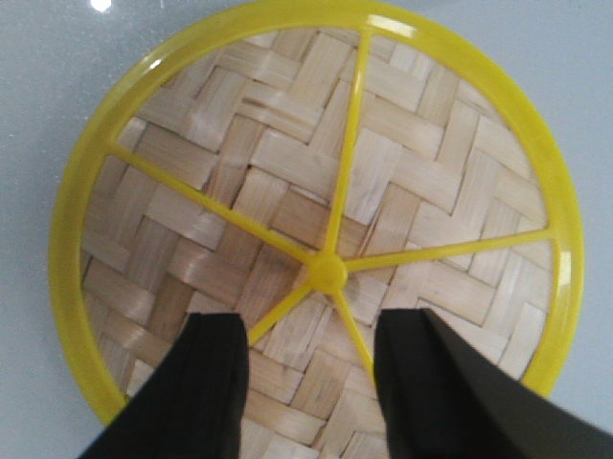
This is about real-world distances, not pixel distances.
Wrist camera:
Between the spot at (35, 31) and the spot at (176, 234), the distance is 11.7 centimetres.
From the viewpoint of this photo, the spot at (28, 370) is 21.2 centimetres away.
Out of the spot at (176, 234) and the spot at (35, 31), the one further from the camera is the spot at (35, 31).
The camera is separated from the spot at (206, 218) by 18.2 centimetres.
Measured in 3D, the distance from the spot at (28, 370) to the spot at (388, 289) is 16.3 centimetres.
